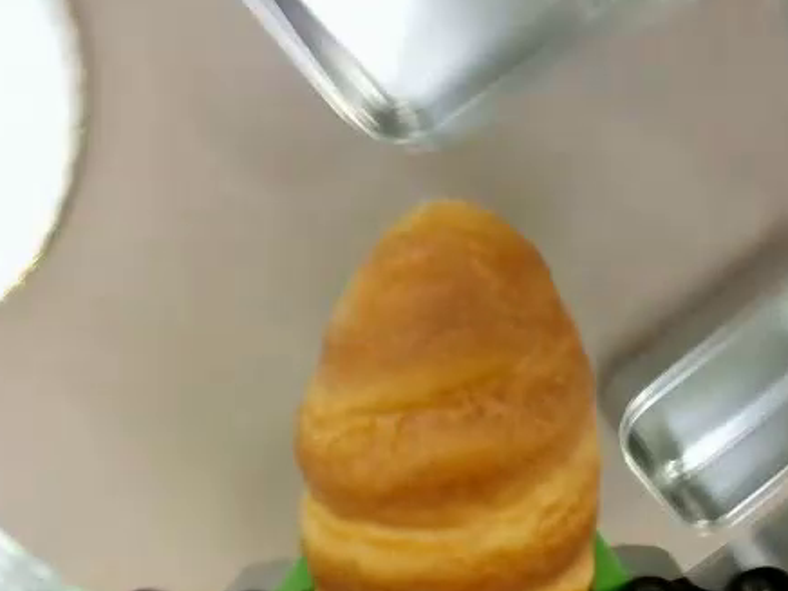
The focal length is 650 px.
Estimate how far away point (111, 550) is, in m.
0.395
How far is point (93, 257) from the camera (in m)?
0.306
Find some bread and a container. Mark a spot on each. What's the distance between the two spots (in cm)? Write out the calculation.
Bread: pixel (447, 436), depth ≈ 8.6 cm
Container: pixel (407, 18), depth ≈ 27.4 cm
Offset in the image plane ≈ 17.2 cm
Depth offset = 27.4 − 8.6 = 18.8 cm
Distance = √(offset in the image plane² + depth offset²) = √(17.2² + 18.8²) = 25.5 cm
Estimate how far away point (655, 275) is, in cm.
35.2
